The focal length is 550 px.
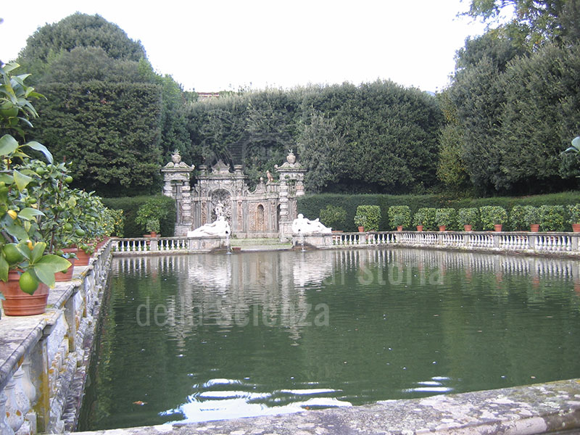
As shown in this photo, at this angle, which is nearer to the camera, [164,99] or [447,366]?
[447,366]

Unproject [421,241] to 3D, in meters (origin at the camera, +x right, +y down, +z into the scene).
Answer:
(5.80, 1.07, 24.39)

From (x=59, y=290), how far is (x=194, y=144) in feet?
98.4

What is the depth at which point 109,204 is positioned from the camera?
25.9 meters

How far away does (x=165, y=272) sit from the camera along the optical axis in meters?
15.0

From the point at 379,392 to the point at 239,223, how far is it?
2722 centimetres

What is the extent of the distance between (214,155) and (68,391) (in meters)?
30.3

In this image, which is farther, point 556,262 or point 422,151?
point 422,151

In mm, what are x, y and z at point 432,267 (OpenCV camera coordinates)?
(3816, 1350, 14828)

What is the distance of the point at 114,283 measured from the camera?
12914mm

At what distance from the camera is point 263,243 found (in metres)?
28.7

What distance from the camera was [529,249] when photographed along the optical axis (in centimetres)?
1808

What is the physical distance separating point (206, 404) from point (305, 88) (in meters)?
30.0

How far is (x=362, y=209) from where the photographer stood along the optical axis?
90.5 feet

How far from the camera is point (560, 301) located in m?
8.66

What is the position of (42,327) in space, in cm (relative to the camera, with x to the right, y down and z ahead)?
(-150, 67, 336)

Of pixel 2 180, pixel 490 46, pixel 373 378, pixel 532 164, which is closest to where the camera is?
pixel 2 180

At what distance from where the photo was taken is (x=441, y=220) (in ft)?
82.2

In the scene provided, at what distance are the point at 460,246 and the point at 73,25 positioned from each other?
2557 cm

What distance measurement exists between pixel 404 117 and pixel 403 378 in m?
26.6

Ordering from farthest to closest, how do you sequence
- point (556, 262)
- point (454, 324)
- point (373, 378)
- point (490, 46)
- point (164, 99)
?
point (164, 99) → point (490, 46) → point (556, 262) → point (454, 324) → point (373, 378)

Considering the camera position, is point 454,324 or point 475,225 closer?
point 454,324

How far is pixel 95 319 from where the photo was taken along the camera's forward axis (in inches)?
305
